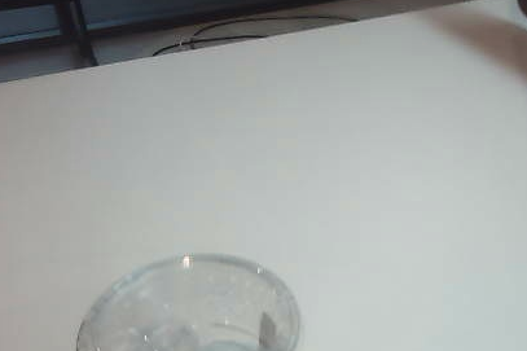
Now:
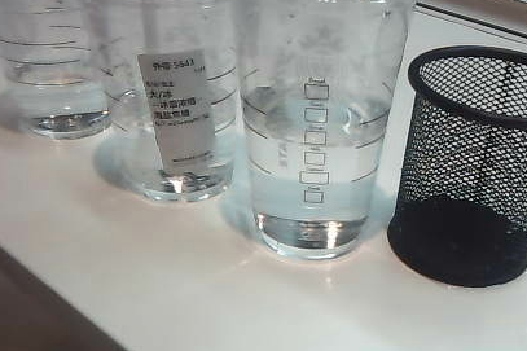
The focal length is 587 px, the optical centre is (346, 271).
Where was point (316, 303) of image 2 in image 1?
out of view
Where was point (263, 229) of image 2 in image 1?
out of view
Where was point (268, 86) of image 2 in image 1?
out of view
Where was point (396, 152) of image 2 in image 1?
out of view
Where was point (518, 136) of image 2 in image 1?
out of view
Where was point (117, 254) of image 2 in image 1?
out of view
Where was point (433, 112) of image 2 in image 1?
out of view
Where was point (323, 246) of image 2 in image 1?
out of view
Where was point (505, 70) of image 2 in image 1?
out of view
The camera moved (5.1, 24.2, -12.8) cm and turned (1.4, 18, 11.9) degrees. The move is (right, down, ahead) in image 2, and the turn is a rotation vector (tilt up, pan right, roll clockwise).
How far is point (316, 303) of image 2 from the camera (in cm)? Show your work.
In image 1: out of view, so can't triangulate
Estimated depth ~ 29.6 cm
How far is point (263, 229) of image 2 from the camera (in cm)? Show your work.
In image 1: out of view, so can't triangulate
Estimated depth ~ 32.5 cm
